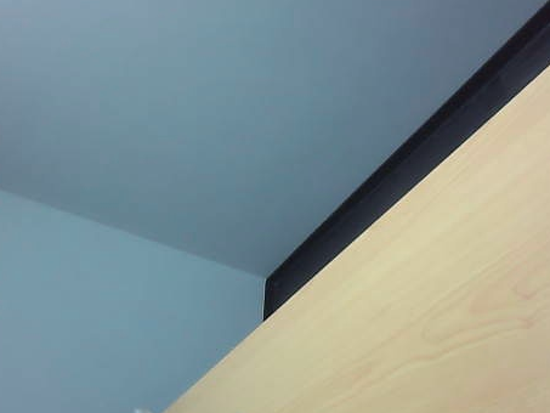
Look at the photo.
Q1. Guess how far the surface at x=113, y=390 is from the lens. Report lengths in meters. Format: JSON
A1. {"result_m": 2.056}

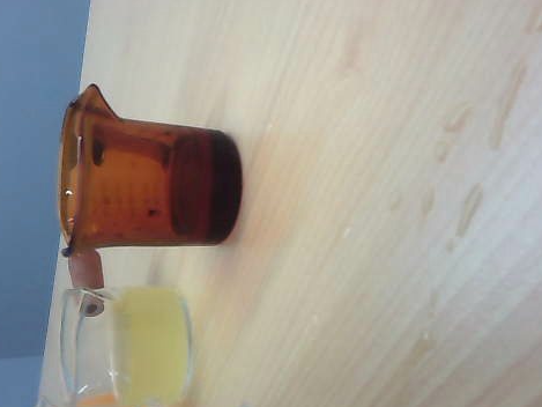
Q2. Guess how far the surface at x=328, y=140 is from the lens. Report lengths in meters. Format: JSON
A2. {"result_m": 0.155}

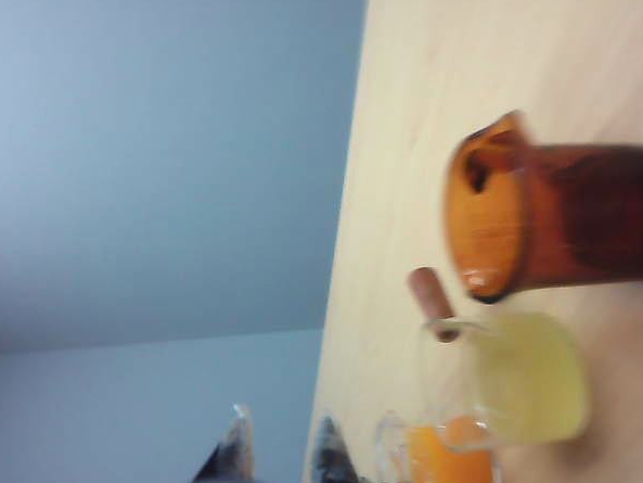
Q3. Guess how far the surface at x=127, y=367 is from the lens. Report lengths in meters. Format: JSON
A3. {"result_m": 2.535}

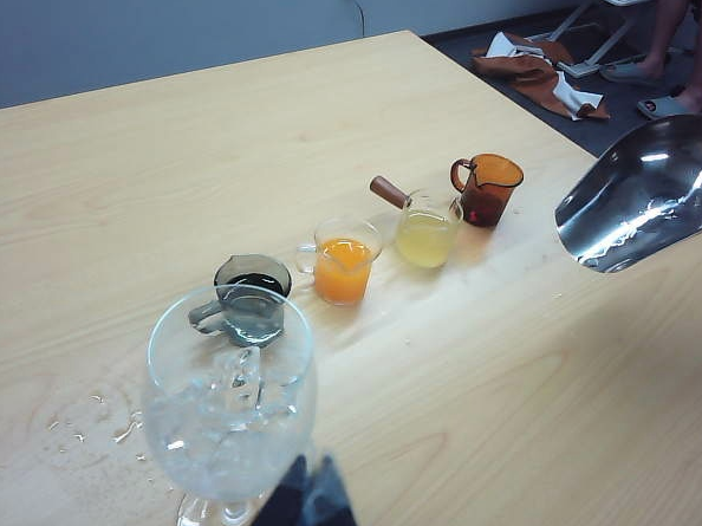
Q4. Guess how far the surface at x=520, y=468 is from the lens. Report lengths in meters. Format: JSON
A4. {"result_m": 0.408}

